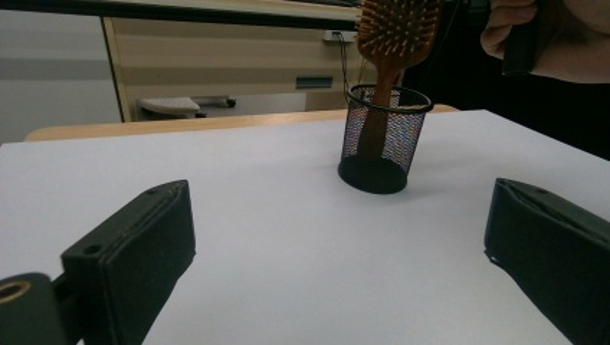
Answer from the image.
Input: Estimate the distance from the camera to the hairbrush near (x=399, y=28). No need to be exact. Reply in plain English.
Output: Around 12 inches.
Input: i need the depth for point (x=49, y=20)
No need to be exact. Reply in plain English.
Output: It's roughly 41 inches from the lens.
Input: What distance is the cup near (x=386, y=141) from the camera at? No need to be exact. Reply in plain English.
Output: Approximately 12 inches.
Input: In this picture, how far from the camera is point (x=157, y=144)? No need to be exact. Reply in plain English.
Output: 15 inches, roughly.
Input: I'm trying to figure out how much farther back point (x=166, y=58) is than point (x=69, y=23). Any idea? No need to be exact. Reply in plain English.
Output: About 8 inches.
